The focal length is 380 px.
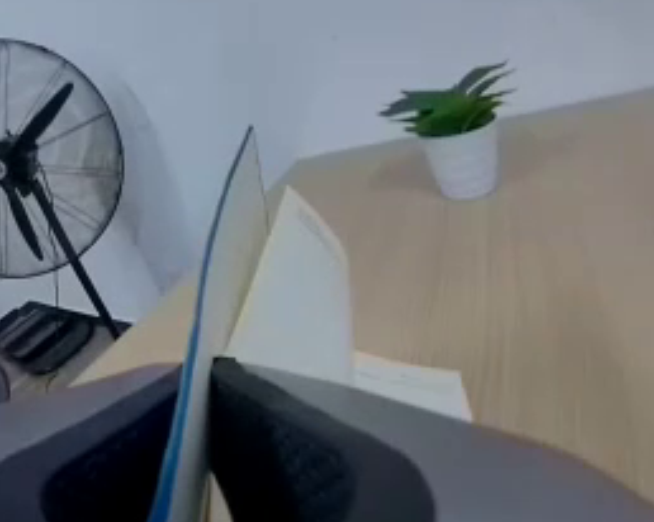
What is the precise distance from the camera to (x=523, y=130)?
64.9 cm

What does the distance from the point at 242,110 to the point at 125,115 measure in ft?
1.407

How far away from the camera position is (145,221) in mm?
1247

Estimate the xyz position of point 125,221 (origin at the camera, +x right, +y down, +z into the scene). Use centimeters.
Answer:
(-74.2, -12.6, 128.8)

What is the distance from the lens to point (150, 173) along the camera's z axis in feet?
3.636

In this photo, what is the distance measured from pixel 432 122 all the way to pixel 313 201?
0.267 m

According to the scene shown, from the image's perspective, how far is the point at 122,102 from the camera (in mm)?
976

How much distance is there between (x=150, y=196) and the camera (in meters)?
1.170

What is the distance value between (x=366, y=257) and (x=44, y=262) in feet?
3.516

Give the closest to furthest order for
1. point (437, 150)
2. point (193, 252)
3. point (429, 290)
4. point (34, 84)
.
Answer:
point (429, 290)
point (437, 150)
point (34, 84)
point (193, 252)

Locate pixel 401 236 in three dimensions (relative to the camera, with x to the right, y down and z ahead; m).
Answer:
(0.095, -0.029, 0.500)

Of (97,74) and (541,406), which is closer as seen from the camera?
(541,406)

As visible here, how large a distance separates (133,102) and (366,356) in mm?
1021

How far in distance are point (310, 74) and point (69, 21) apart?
0.818 metres

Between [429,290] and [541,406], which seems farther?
[429,290]

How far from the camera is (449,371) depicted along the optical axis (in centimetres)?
31.5

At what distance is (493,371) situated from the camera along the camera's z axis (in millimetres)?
302

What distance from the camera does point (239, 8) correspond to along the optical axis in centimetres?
72.6

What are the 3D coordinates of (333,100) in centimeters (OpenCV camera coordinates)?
(2.6, -35.3, 81.2)

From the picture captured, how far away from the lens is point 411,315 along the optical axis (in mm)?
380

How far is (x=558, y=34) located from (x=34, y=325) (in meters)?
2.764

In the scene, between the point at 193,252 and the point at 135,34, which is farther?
the point at 193,252

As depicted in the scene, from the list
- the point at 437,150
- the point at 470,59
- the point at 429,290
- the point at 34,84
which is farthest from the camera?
the point at 34,84
